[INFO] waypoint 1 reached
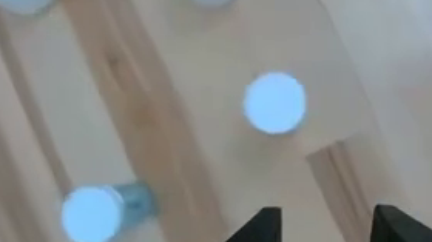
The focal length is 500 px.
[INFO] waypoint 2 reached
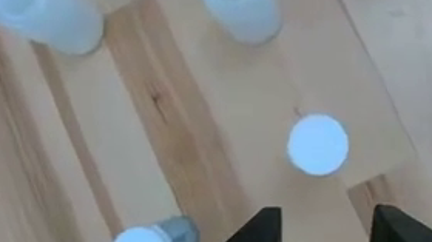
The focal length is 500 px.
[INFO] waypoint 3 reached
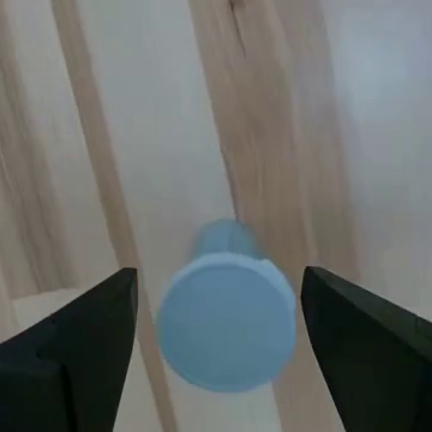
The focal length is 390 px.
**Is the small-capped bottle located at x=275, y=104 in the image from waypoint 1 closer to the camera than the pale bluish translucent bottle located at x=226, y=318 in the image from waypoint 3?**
No.

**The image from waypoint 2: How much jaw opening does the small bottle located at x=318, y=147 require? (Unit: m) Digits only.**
0.027

